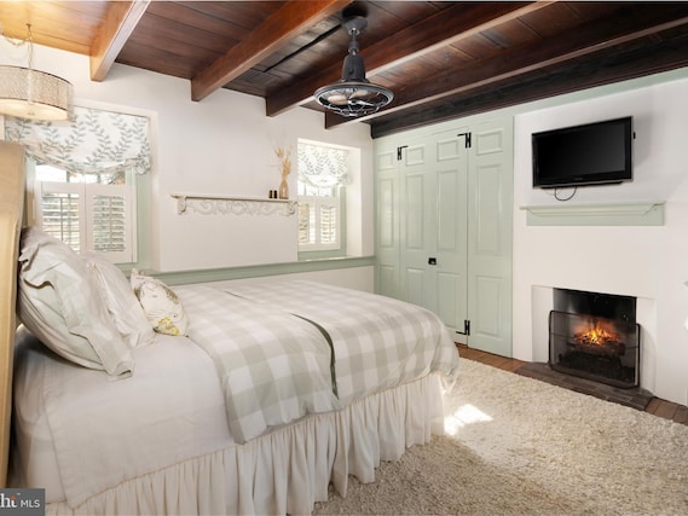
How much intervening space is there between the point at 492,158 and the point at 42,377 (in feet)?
12.0

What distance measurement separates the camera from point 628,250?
2.88 meters

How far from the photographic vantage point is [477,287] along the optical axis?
386 centimetres

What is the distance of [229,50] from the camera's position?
286 centimetres

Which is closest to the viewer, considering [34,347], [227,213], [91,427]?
[91,427]

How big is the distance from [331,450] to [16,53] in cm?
328

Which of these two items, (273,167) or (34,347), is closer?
(34,347)

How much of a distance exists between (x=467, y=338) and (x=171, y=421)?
3.26m

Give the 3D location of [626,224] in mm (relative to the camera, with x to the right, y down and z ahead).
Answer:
(2143, -256, 2875)

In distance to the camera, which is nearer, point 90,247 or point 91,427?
point 91,427

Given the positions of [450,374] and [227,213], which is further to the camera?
[227,213]

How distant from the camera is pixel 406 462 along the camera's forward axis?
6.57 ft

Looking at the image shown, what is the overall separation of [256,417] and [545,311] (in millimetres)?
2933

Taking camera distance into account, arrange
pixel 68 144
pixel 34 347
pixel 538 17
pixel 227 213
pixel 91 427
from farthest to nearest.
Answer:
pixel 227 213, pixel 68 144, pixel 538 17, pixel 34 347, pixel 91 427

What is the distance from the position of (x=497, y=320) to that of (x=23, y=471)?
11.6 feet

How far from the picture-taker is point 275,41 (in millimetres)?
2382

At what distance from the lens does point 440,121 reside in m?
4.05

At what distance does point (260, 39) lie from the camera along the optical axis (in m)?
2.50

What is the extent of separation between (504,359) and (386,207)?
2183 mm

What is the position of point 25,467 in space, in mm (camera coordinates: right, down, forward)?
(-915, 602, 1114)

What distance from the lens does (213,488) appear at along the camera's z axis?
145 cm

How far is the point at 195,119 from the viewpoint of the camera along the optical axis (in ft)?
11.3

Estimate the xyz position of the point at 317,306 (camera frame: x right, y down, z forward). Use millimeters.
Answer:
(-154, 284, 2252)
